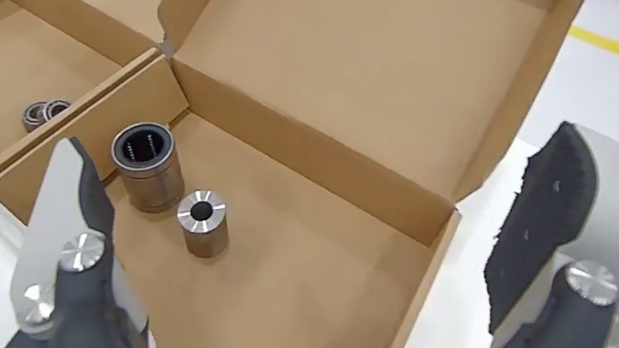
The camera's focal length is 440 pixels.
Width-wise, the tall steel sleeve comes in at 1.8 inches.
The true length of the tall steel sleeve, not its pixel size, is 3.2 inches.
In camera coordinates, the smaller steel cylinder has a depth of 14.5 inches.
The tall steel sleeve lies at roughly 13.9 inches from the camera.
